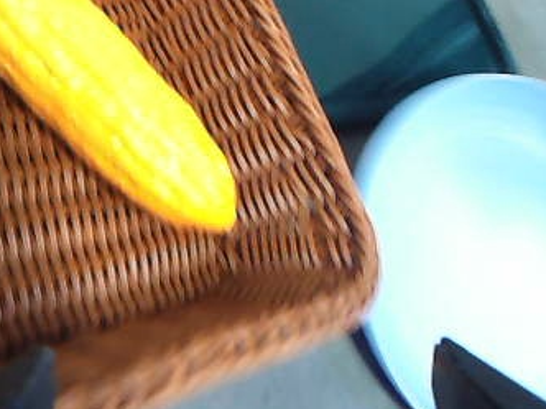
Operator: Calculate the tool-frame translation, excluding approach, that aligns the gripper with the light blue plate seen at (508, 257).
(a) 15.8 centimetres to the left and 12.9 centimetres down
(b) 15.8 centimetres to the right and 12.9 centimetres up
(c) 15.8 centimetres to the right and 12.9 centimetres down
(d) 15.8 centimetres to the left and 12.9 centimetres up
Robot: c
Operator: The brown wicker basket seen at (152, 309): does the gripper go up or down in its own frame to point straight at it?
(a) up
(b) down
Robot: b
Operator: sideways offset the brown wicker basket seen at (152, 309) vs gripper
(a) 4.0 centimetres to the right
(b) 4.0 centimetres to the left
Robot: b
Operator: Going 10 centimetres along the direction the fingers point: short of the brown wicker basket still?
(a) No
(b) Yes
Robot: b
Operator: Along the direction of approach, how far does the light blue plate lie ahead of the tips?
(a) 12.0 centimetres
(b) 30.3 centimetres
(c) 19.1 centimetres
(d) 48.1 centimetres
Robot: b
